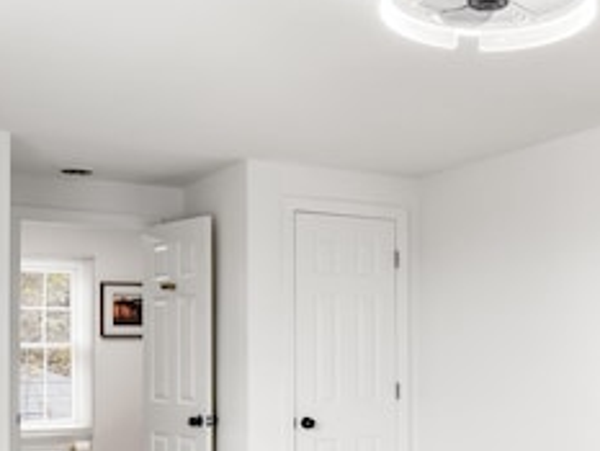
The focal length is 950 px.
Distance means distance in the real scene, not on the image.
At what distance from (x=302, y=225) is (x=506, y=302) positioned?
4.06ft

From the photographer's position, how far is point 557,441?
4.33m

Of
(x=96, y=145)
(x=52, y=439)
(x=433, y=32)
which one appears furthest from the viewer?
(x=52, y=439)

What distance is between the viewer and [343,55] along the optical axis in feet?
11.0

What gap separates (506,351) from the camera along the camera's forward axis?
477 centimetres

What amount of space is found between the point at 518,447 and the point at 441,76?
6.74 ft

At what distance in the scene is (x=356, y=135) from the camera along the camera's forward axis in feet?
15.0

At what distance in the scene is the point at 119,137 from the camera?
479cm

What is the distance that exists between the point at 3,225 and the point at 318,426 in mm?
1887

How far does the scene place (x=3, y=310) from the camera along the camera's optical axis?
185 inches

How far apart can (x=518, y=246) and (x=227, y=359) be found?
176 cm

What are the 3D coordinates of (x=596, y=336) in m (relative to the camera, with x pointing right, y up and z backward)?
(1.34, -0.49, -4.13)

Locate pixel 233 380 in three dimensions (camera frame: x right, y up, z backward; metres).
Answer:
(-0.36, -0.86, -5.29)

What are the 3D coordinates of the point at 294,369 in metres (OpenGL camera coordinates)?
(-0.03, -0.80, -5.23)

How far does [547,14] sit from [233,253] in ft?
9.83

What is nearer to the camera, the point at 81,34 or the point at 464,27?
the point at 464,27

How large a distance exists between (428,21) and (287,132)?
2052 millimetres

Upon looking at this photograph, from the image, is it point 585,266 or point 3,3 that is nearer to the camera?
point 3,3

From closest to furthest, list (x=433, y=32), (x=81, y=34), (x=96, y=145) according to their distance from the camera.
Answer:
(x=433, y=32)
(x=81, y=34)
(x=96, y=145)

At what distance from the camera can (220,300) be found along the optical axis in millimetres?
5510

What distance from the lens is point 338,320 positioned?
540cm

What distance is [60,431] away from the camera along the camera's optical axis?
26.4 ft

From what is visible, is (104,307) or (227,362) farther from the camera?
(104,307)
